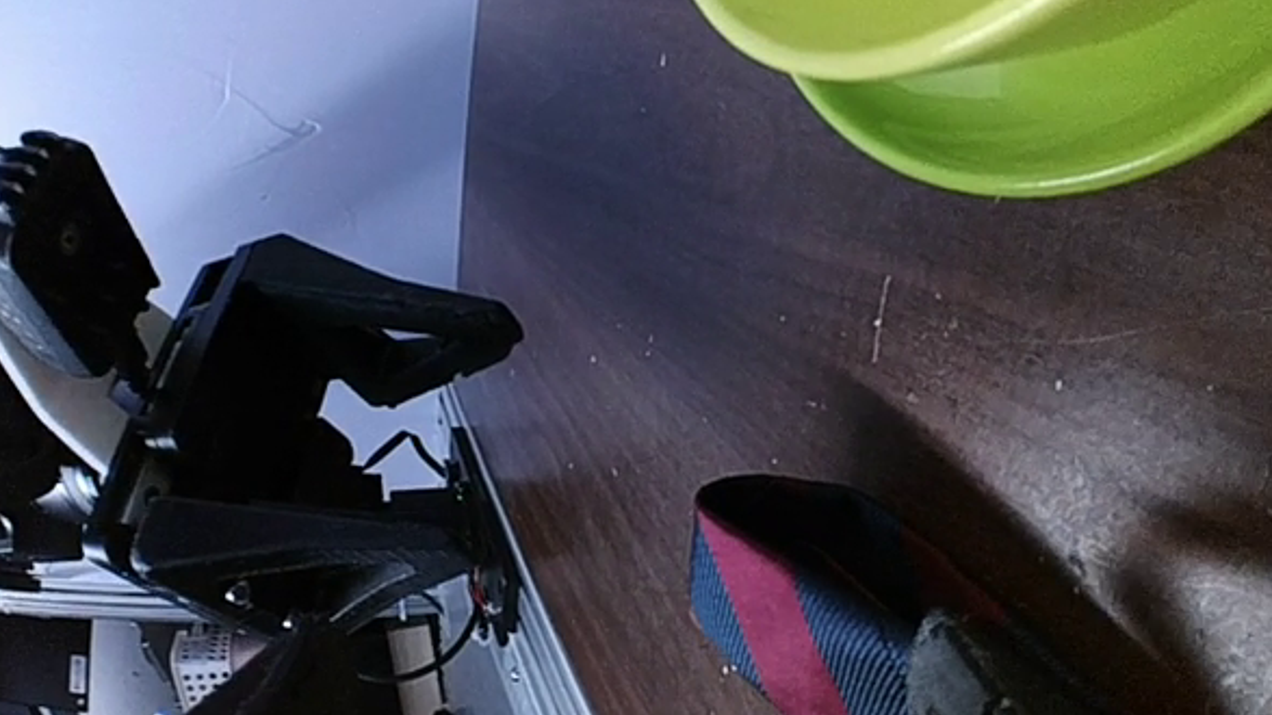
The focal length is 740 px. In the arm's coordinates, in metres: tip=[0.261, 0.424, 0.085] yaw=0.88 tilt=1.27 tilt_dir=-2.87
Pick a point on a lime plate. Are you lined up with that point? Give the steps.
Lime plate: at (1104, 115)
Where the gripper would land, going straight down: (859, 615)
Offset right in the picture ~ 0.043 m
Offset up in the picture ~ 0.071 m
Picture right, in the arm's axes = (cos(yaw), sin(yaw)) = (cos(0.88), sin(0.88)) = (0.637, 0.771)
Picture up, in the arm's axes = (-sin(yaw), cos(yaw)) = (-0.771, 0.637)
Move = offset right * picture right + offset up * picture up = 0.043 * (0.637, 0.771) + 0.071 * (-0.771, 0.637) = (-0.027, 0.078) m
Target = tip + move = (0.261, 0.424) + (-0.027, 0.078) = (0.234, 0.502) m
Length of the move = sqrt((-0.027)**2 + 0.078**2) = 0.083 m
Lined up (within 0.02 m)? 0.083 >= 0.02, so no
